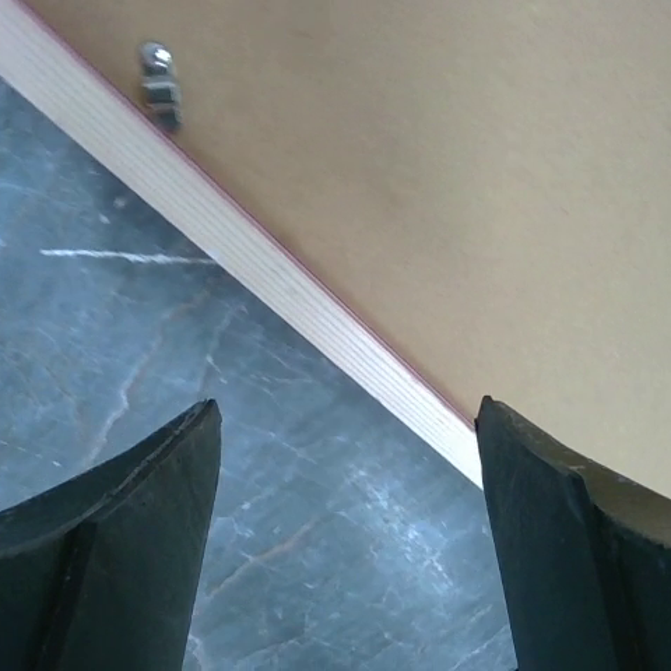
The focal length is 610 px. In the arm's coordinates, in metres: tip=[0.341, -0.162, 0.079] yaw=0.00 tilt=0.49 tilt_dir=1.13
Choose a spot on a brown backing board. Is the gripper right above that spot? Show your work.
Brown backing board: at (605, 195)
Spot straight below the gripper: (309, 316)
Gap right in the picture ≈ 0.105 m
Gap up in the picture ≈ 0.036 m
Picture right, in the arm's axes = (cos(yaw), sin(yaw)) = (cos(0.00), sin(0.00)) = (1.000, 0.000)
Picture up, in the arm's axes = (-sin(yaw), cos(yaw)) = (0.000, 1.000)
Move = gap right × picture right + gap up × picture up = 0.105 × (1.000, 0.000) + 0.036 × (0.000, 1.000) = (0.105, 0.036) m
Goal = tip + move = (0.341, -0.162) + (0.105, 0.036) = (0.446, -0.126) m
Length of the move = √(0.105² + 0.036²) = 0.111 m
Lined up (within 0.02 m)? 0.111 ≥ 0.02, so no
